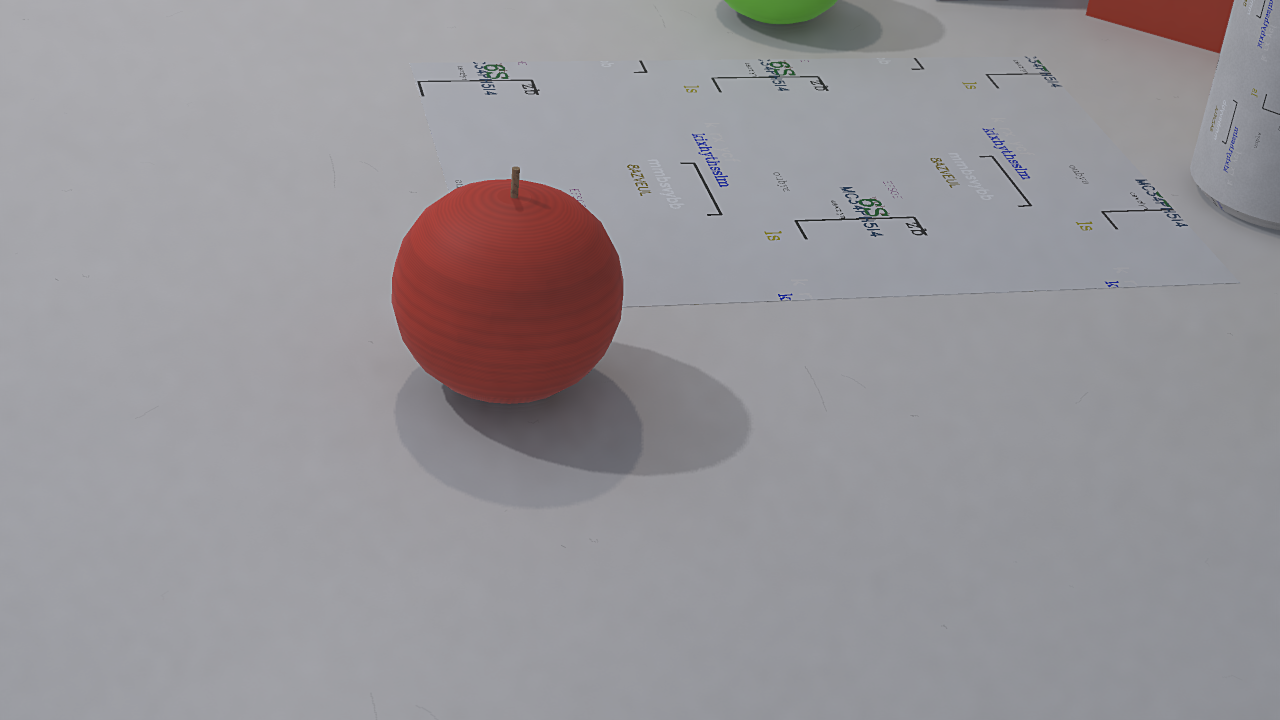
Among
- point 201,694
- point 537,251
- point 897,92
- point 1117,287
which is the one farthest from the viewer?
point 897,92

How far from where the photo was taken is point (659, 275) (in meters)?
0.76

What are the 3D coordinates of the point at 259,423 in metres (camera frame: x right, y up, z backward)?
(-0.122, -0.020, -0.652)

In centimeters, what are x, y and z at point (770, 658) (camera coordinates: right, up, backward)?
(3.7, -8.5, -57.7)

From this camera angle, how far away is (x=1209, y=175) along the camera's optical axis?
838 millimetres

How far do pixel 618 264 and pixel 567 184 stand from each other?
15.5cm

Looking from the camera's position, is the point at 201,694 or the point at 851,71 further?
the point at 851,71

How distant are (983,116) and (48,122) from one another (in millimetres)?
398

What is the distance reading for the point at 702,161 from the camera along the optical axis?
83.7 cm

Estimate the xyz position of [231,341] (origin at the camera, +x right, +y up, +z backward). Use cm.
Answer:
(-13.9, 0.6, -69.1)

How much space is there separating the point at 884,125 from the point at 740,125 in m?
0.07

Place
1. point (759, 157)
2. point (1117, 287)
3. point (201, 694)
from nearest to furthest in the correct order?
point (201, 694) < point (1117, 287) < point (759, 157)

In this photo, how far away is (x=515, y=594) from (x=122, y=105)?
1.131 feet

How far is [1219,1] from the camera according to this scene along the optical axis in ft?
3.20

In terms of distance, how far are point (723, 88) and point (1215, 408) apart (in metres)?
0.28

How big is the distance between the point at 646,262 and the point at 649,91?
15.1 cm

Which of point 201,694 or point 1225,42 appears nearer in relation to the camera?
point 201,694

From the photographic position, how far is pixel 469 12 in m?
0.94

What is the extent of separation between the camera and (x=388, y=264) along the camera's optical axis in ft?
2.44

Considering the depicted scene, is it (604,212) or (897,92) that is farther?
(897,92)

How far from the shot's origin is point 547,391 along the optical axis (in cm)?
65.5

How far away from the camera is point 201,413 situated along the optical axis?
65.3cm

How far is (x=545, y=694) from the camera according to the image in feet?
1.82
